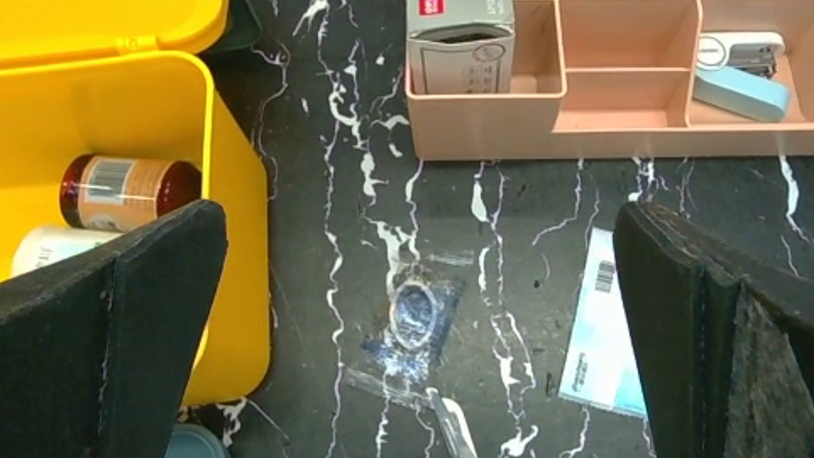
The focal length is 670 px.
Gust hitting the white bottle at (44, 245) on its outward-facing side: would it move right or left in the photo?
right
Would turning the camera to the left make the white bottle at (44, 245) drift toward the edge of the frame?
no
